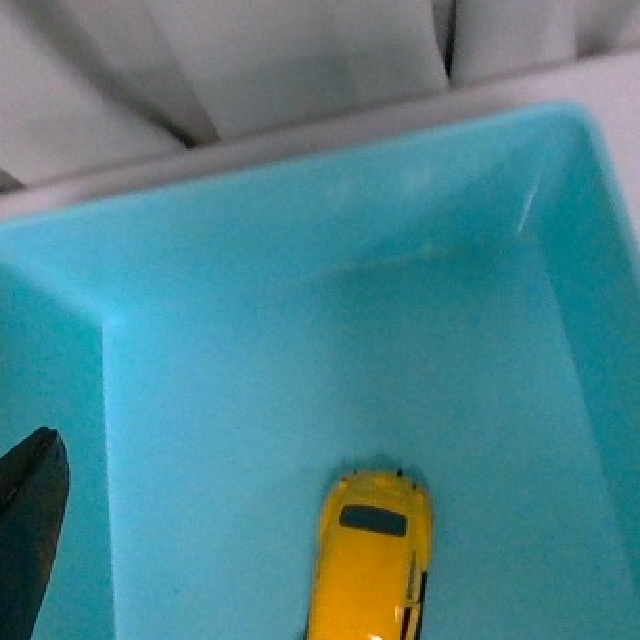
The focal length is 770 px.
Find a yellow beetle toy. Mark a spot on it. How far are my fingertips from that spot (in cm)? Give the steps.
Where the fingertips would meet: pixel (361, 434), depth ≈ 10.2 cm
Yellow beetle toy: pixel (370, 593), depth ≈ 28.6 cm
Ahead = object depth - fingertip depth = 28.6 - 10.2 = 18.4 cm
Right of the fingertips ≈ 2.0 cm
Down from the fingertips ≈ 9.8 cm
Straight-line distance = √(ahead² + right² + down²) = √(18.4² + 2.0² + 9.8²) = 20.9 cm
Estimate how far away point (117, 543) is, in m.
0.354
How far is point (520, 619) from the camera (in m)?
0.314
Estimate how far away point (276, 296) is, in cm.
38.2
